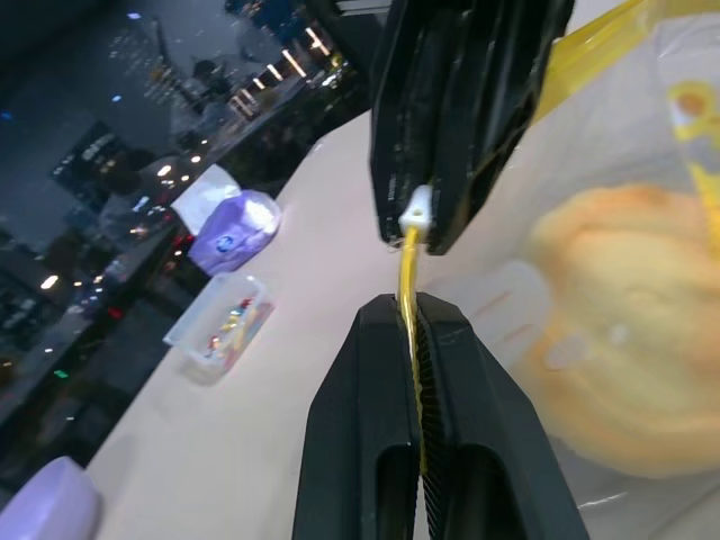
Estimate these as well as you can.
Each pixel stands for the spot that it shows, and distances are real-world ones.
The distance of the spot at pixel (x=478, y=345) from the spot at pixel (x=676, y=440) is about eight centimetres.
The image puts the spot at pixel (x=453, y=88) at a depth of nine centimetres.
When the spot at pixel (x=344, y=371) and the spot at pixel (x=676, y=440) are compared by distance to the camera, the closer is the spot at pixel (x=344, y=371).
